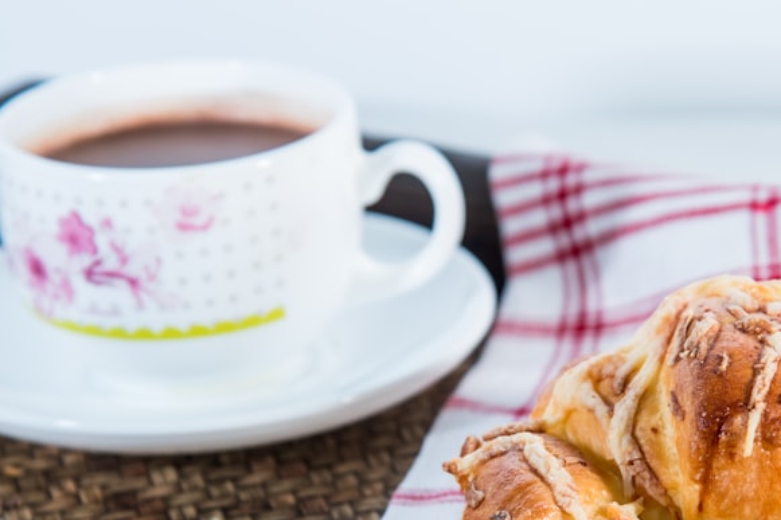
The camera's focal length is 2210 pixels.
Planning a pinch grasp: is the cup handle seen at (441, 217) narrower than the 0.5 in finger gap? Answer yes or no.
No
From the white saucer seen at (93, 413), how far is the cup handle seen at (441, 217)? (Unit: inches)
approx 4.0 in
Give me the depth of the white ceramic cup seen at (200, 222). (Unit: inches)
Roughly 20.2 in from the viewpoint.
